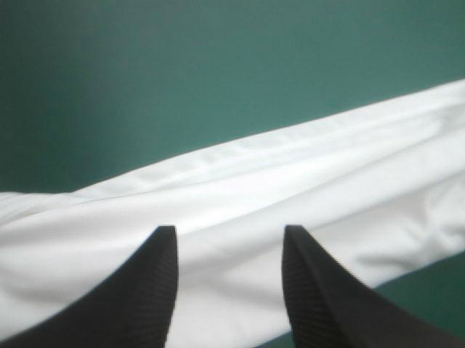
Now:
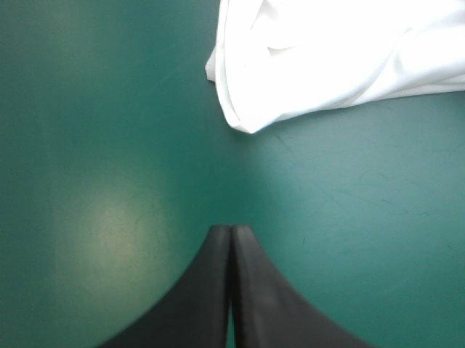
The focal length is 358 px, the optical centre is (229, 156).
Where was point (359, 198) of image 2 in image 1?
out of view
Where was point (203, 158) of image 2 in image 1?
out of view
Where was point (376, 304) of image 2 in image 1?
out of view
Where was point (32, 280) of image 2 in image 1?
out of view
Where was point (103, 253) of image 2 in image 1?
out of view
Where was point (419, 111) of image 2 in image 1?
out of view
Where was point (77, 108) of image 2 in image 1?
out of view
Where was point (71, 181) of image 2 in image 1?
out of view
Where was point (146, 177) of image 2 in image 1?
out of view
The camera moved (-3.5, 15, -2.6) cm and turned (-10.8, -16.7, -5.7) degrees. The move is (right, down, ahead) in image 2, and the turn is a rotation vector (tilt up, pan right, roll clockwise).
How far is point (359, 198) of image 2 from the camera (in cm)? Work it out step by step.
Match in image 1: out of view, so can't triangulate
Depth ≈ 29.2 cm
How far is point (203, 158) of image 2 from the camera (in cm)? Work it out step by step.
Match in image 1: out of view, so can't triangulate
Depth ≈ 30.3 cm
